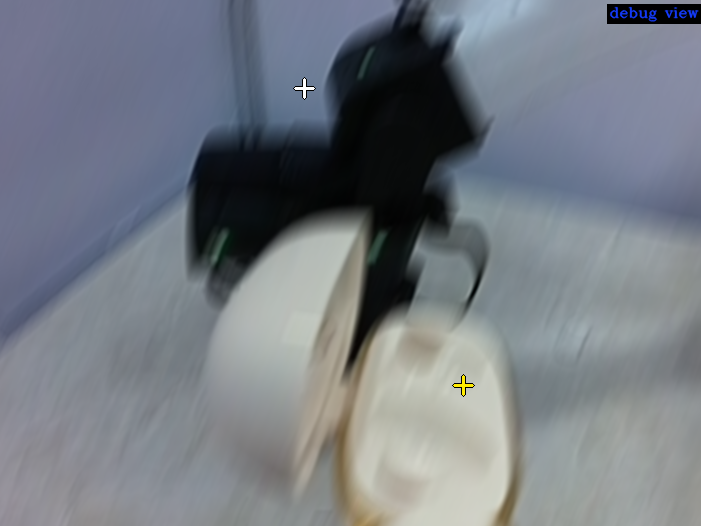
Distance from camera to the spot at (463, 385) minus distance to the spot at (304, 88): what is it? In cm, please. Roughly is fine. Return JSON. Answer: {"result_cm": -77}
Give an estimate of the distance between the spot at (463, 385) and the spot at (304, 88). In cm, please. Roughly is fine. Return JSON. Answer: {"result_cm": 82}
